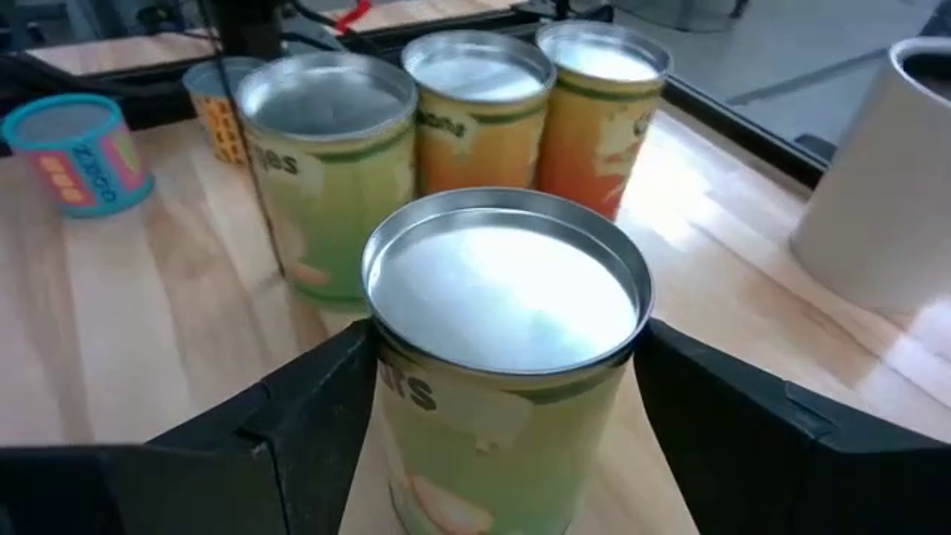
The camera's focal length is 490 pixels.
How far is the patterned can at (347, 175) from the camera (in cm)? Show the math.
Actual size ≈ 6.2 cm
Opposite edges: (263, 196), (413, 159)
Size in the image = √((413 − 263)² + (196 − 159)²) = 154 px
Depth = focal length × actual size ÷ size in the image = 490 × 6.2 ÷ 154 = 19.7 cm
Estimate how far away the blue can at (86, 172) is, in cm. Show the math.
Actual size ≈ 8.3 cm
Opposite edges: (49, 96), (106, 214)
Size in the image = √((106 − 49)² + (214 − 96)²) = 131 px
Depth = focal length × actual size ÷ size in the image = 490 × 8.3 ÷ 131 = 31.0 cm
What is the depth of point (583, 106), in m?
0.229
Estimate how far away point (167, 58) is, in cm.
47.4
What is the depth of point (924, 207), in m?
0.274
